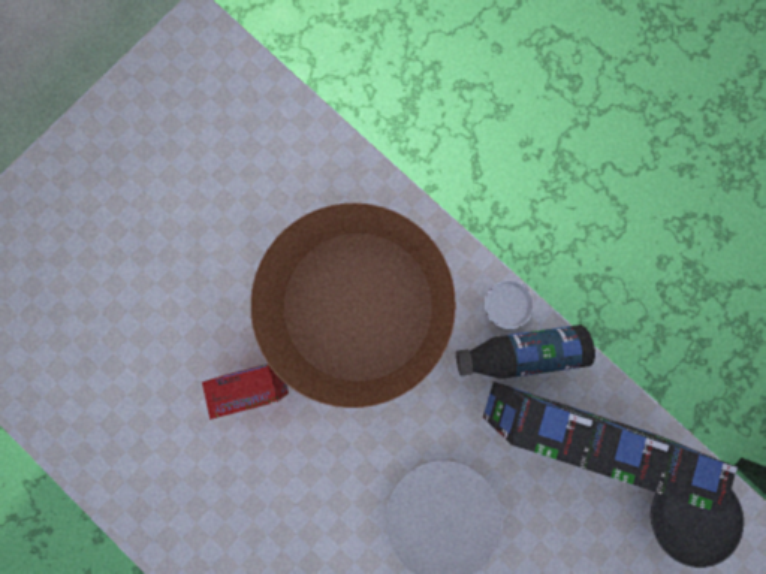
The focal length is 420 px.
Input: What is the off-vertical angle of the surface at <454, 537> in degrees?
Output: 90°
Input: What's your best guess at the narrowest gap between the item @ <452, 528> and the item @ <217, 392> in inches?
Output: 7 inches
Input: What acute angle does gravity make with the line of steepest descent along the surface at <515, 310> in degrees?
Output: 89°
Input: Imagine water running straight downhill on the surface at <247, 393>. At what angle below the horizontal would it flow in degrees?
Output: 0°
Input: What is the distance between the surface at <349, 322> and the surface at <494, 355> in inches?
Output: 7 inches
